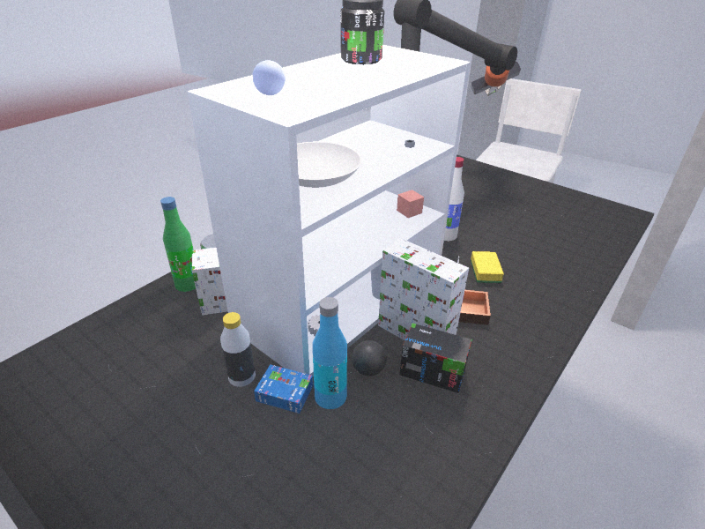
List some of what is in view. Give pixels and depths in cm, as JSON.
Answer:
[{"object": "ball", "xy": [269, 78], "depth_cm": 70.5}, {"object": "jar", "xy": [361, 31], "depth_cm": 85.8}, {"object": "box", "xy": [208, 281], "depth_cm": 103.4}]

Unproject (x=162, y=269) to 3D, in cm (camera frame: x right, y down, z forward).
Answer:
(-106.9, 2.7, 270.5)

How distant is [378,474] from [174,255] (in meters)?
0.650

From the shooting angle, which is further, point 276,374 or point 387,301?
point 387,301

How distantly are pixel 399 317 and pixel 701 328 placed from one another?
2135 mm

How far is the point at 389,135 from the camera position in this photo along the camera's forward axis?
1.057 m

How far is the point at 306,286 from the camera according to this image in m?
0.886

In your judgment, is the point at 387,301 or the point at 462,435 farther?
the point at 387,301

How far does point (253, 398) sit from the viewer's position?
90.1 cm

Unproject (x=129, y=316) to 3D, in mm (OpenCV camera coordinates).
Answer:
(-501, 116, 1078)

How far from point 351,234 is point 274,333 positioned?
0.881ft

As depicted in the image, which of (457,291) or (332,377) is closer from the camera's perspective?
(332,377)

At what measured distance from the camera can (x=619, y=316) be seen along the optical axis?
2366 millimetres

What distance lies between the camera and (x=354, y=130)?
1.076 m

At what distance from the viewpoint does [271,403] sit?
882 millimetres

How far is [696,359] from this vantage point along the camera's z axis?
2.207 metres

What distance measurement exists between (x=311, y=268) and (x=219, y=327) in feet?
0.903

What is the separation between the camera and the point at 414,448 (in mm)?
820
